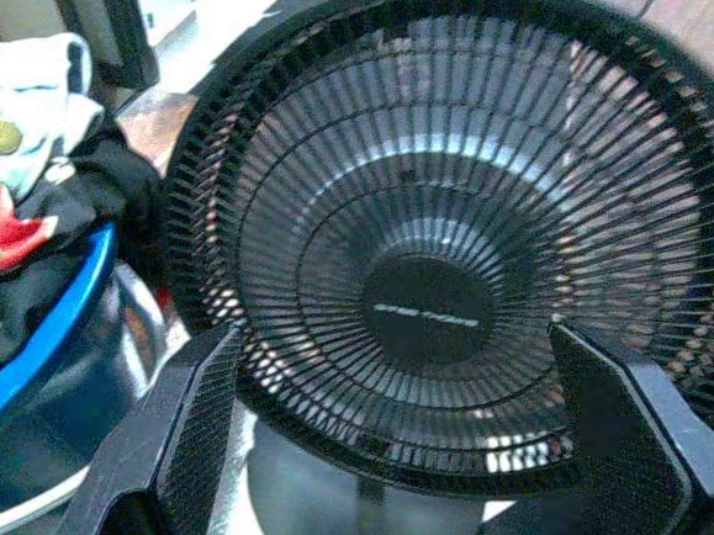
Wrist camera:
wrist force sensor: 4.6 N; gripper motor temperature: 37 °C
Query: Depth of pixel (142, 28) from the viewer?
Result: 994 mm
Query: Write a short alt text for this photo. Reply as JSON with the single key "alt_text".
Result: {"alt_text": "A black round slatted grille between two dark gripper fingers, with a blue-rimmed container of fabric on the left"}
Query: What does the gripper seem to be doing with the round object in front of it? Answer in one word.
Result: Grasping
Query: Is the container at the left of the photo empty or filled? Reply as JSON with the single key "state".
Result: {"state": "filled"}
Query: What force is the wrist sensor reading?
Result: The wrist force sensor reads 4.6 N.
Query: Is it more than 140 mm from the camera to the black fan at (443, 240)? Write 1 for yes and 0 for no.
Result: 1
